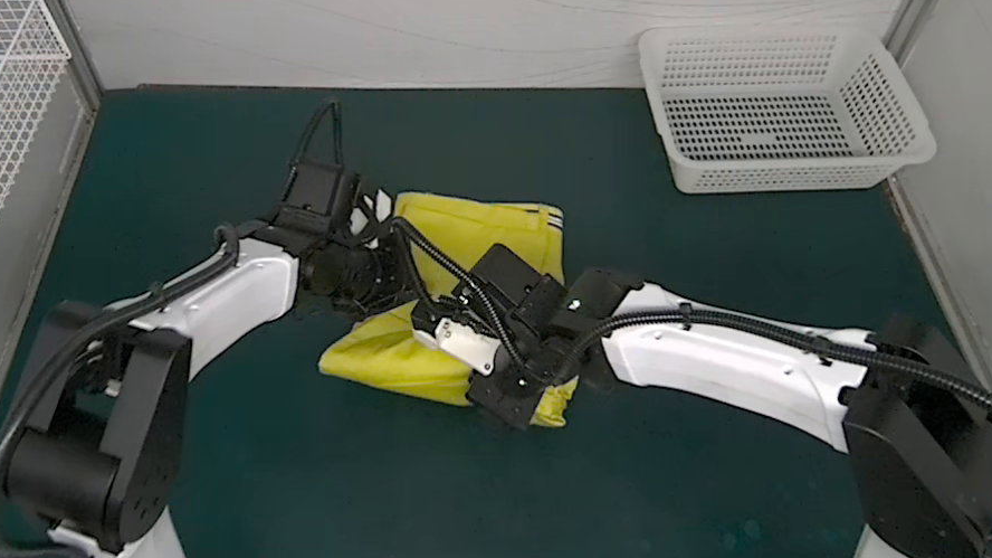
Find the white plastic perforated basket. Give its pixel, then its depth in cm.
(809, 107), 122.0 cm
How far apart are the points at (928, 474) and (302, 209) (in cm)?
52.4
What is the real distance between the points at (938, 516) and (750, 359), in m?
0.130
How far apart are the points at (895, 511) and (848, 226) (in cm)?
68.5
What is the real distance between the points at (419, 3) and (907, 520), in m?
0.845
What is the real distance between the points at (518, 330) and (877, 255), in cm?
64.2
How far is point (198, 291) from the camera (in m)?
0.572
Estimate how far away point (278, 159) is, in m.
0.775
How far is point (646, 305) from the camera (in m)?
0.613
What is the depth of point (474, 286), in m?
0.677
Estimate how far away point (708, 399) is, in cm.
57.8
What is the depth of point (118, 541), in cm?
47.3
